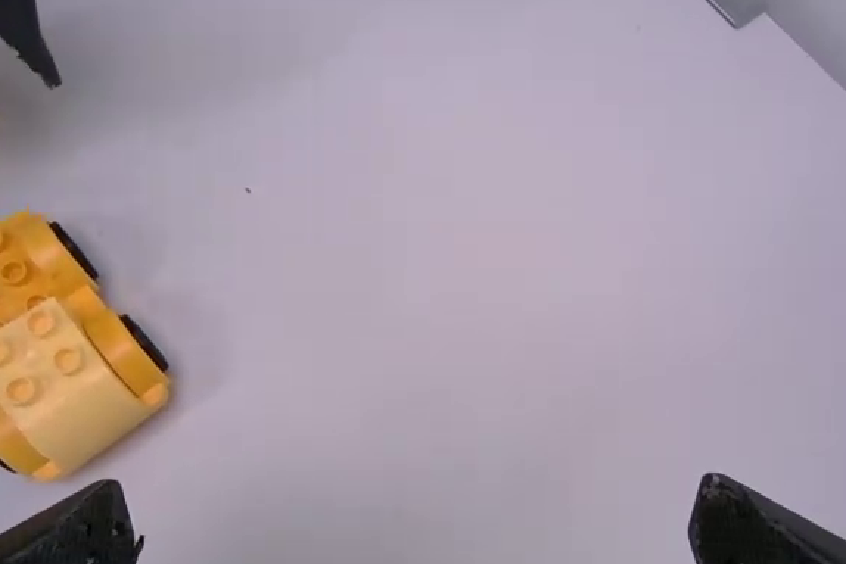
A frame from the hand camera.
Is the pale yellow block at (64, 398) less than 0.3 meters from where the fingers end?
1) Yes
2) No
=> 1)
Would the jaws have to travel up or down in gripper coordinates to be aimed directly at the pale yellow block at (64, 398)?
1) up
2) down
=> 2)
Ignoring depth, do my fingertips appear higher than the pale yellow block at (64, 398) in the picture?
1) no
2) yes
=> 1)
